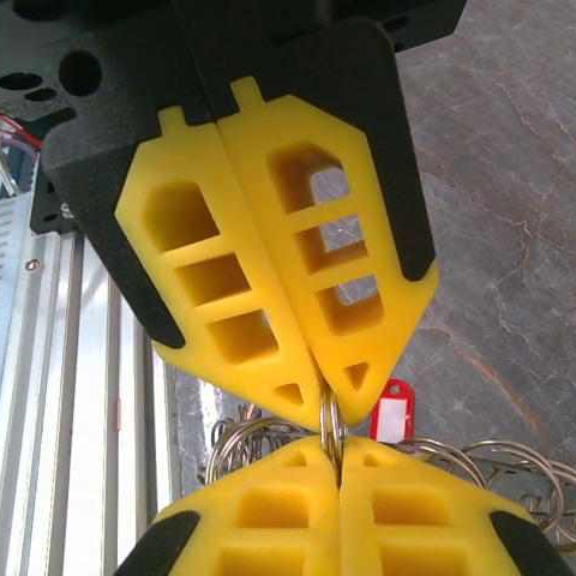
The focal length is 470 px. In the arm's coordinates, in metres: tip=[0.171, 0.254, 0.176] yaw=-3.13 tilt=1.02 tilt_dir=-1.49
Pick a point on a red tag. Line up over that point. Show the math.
Red tag: at (393, 417)
Where the gripper would land: (384, 531)
Gap right in the picture ≈ 0.008 m
Gap up in the picture ≈ 0.054 m
Picture right, in the arm's axes = (cos(yaw), sin(yaw)) = (cos(-3.13), sin(-3.13)) = (-1.000, -0.012)
Picture up, in the arm's axes = (-sin(yaw), cos(yaw)) = (0.012, -1.000)
Move = gap right × picture right + gap up × picture up = 0.008 × (-1.000, -0.012) + 0.054 × (0.012, -1.000) = (-0.007, -0.054) m
New position = tip + move = (0.171, 0.254) + (-0.007, -0.054) = (0.164, 0.200) m
Length of the move = √((-0.007)² + (-0.054)²) = 0.054 m
Lined up to begin with (within 0.02 m)? 0.054 ≥ 0.02, so no
